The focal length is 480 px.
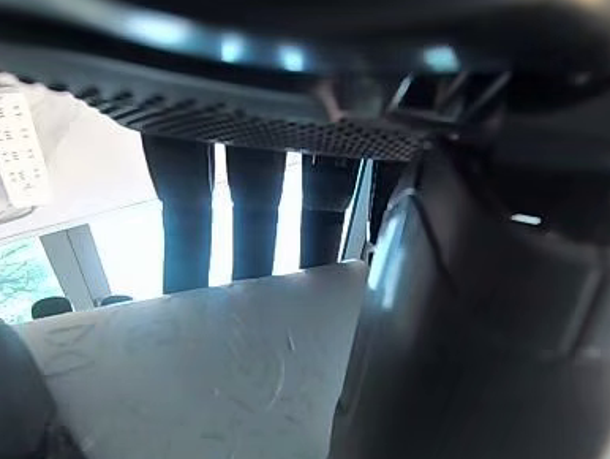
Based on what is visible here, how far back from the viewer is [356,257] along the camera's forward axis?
0.14 meters

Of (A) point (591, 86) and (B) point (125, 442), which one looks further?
(B) point (125, 442)

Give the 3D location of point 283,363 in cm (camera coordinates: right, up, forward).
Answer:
(-0.5, -3.2, 11.2)

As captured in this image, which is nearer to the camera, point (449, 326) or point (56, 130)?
point (449, 326)

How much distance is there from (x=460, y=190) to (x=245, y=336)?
78mm

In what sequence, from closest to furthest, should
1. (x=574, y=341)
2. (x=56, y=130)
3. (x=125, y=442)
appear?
(x=574, y=341) < (x=125, y=442) < (x=56, y=130)

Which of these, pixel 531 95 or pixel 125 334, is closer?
pixel 531 95

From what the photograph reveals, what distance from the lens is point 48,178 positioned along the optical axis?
3.085 feet

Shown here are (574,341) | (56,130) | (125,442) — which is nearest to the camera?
(574,341)

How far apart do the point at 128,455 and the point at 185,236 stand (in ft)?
0.18

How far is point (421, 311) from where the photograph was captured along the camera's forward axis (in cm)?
5.3

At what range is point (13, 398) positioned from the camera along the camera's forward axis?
8.7 centimetres

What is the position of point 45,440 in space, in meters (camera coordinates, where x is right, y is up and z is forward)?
(-0.046, -0.038, 0.087)

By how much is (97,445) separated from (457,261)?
0.276 ft

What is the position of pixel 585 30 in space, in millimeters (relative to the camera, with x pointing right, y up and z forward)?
(27, 19, 46)

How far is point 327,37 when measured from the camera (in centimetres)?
5.0

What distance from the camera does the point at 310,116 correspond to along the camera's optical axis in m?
0.06

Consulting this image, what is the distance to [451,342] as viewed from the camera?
0.166 feet

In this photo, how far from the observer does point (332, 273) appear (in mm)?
126

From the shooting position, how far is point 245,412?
0.347 ft

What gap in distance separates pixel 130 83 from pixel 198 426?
0.07 m

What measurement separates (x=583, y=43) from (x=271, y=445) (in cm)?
9.5
